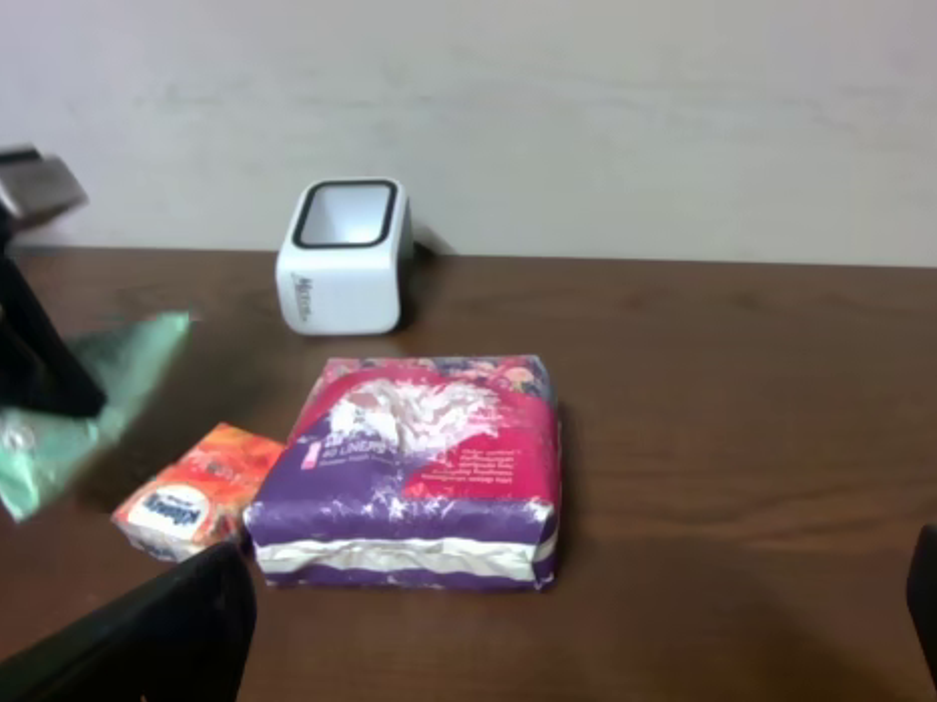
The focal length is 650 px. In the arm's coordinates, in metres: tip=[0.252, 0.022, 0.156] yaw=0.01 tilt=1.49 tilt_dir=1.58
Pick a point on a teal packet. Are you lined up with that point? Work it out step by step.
Teal packet: pixel (33, 452)
Spot straight below the gripper: below the image
Gap right in the image: about -0.232 m
Gap up in the image: about 0.155 m
Image right, in the arm's axes = (cos(yaw), sin(yaw)) = (cos(0.01), sin(0.01)) = (1.000, 0.010)
Image up, in the arm's axes = (-sin(yaw), cos(yaw)) = (-0.010, 1.000)
Move = gap right * image right + gap up * image up = -0.232 * (1.000, 0.010) + 0.155 * (-0.010, 1.000) = (-0.234, 0.153) m
Target = tip + move = (0.252, 0.022) + (-0.234, 0.153) = (0.018, 0.175) m
Distance to move = sqrt((-0.234)^2 + 0.153^2) = 0.280 m
Lined up (within 0.02 m)? 0.280 >= 0.02, so no
